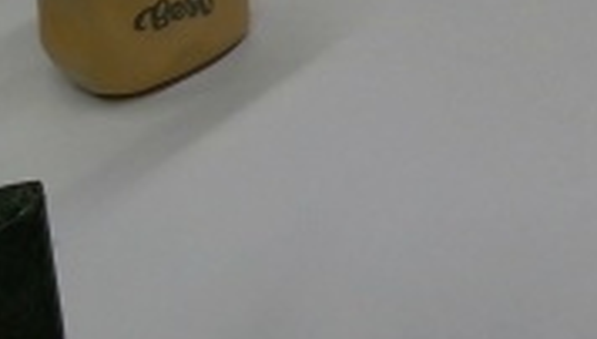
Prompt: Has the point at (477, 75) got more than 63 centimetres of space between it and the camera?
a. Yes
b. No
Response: b

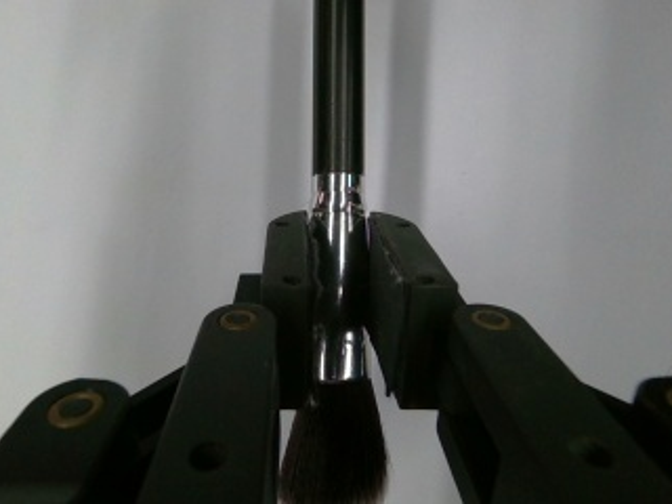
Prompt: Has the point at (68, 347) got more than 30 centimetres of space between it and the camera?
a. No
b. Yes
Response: a

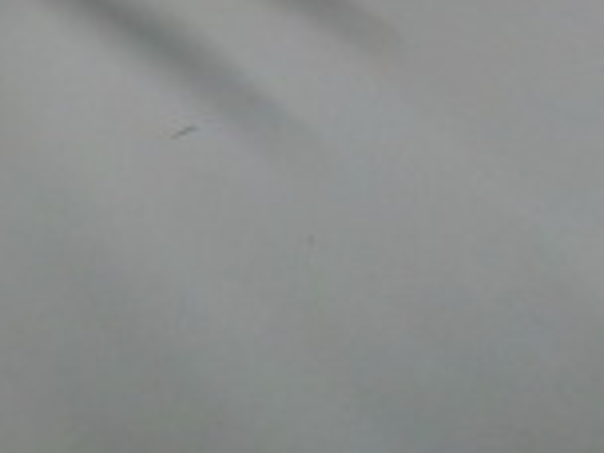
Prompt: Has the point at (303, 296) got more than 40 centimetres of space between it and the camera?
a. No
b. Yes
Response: a

